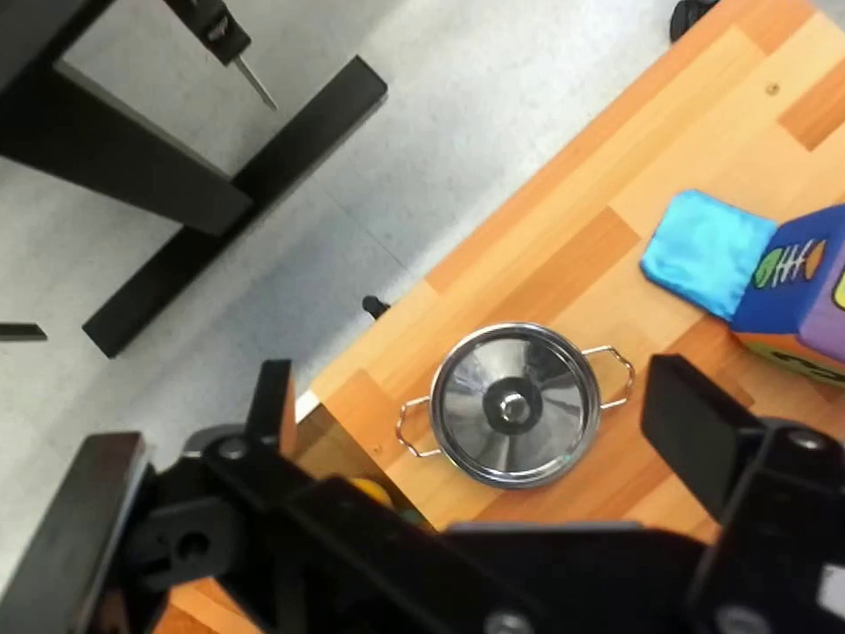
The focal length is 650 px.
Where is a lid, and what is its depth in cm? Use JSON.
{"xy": [515, 388], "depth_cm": 40.4}
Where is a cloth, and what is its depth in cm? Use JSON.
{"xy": [703, 254], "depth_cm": 40.7}
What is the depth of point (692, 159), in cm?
41.6
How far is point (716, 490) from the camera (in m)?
0.12
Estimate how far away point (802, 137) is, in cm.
40.9
